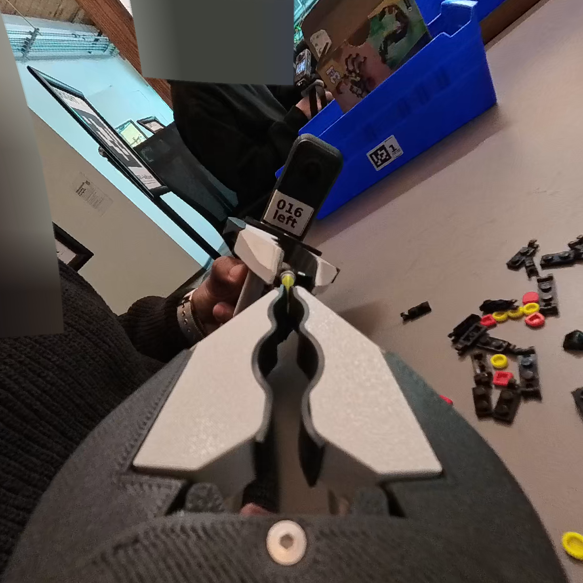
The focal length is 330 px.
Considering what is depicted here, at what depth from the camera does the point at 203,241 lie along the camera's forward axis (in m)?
0.946

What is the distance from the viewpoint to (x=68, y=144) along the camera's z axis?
3.501 metres

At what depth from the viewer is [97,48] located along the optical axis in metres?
4.753

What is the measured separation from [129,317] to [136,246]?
3.932 meters

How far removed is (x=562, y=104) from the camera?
1.050 ft

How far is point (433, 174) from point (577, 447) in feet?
1.084

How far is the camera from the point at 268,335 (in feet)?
0.330

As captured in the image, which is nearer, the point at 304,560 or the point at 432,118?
the point at 304,560

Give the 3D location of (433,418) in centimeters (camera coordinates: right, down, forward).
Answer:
(3.2, 3.0, 7.3)

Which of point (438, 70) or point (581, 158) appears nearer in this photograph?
point (581, 158)

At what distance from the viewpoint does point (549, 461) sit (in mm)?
135

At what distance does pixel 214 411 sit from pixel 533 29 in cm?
68.1

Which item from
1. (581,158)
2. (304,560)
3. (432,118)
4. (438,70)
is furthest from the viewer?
(432,118)

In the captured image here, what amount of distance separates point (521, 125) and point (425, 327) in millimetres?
251

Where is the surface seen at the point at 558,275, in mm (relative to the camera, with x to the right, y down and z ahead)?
(158, -8, 197)

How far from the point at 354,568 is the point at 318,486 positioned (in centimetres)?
17.8

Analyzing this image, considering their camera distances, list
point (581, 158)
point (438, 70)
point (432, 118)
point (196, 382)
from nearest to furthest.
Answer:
point (196, 382) < point (581, 158) < point (438, 70) < point (432, 118)

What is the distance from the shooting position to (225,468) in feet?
0.207

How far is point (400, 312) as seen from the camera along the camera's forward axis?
0.866ft

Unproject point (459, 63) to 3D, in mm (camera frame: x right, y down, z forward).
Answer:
(185, -249, 387)

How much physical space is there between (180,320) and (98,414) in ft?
0.421

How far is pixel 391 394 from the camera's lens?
79 mm
